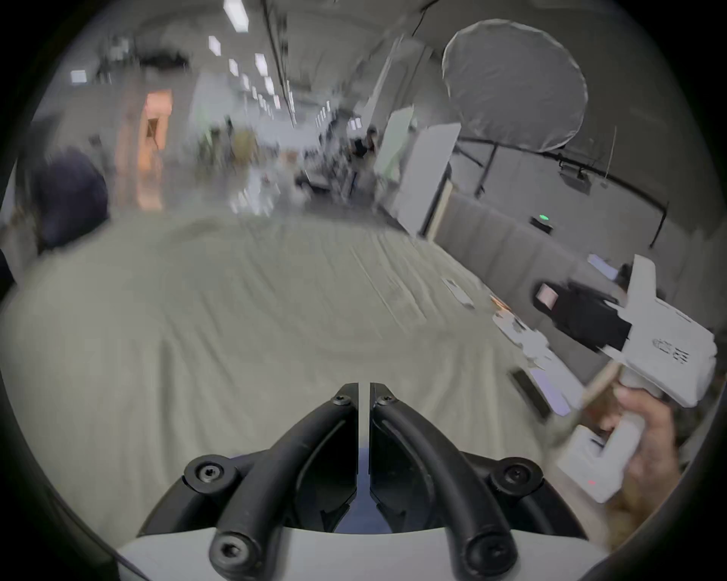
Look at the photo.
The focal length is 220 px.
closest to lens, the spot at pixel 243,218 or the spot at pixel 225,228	The spot at pixel 225,228
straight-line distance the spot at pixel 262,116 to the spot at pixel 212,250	268.9 inches
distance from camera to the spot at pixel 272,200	127.8 inches
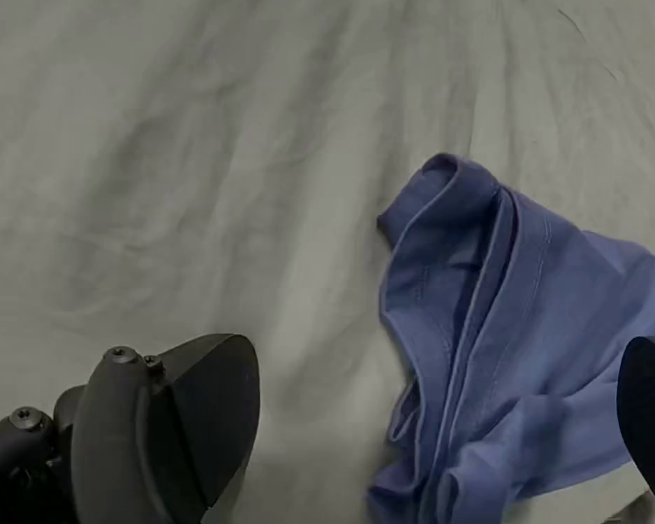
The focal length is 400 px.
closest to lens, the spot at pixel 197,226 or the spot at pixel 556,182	The spot at pixel 197,226
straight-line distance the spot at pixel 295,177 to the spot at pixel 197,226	1.3 inches
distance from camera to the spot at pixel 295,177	4.8 inches
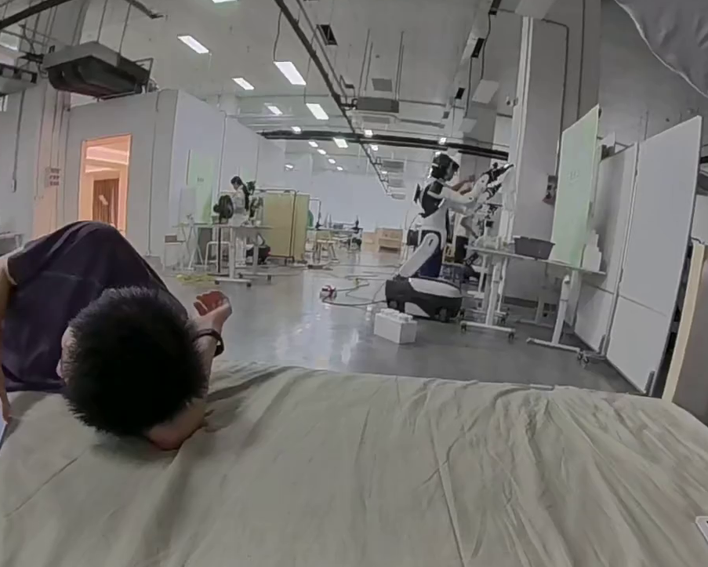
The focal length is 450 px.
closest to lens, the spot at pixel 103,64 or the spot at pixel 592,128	The spot at pixel 592,128
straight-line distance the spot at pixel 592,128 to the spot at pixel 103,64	251.5 inches
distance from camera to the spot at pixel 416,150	278.0 inches
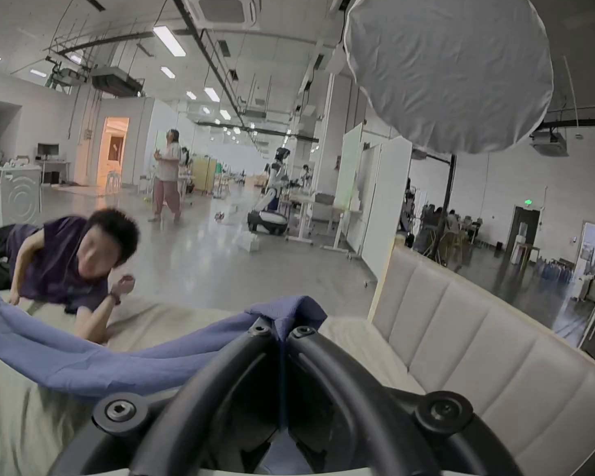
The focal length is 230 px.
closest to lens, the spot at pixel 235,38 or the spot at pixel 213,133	The spot at pixel 235,38
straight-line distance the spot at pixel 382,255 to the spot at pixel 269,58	245.5 inches
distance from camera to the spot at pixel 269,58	208.5 inches
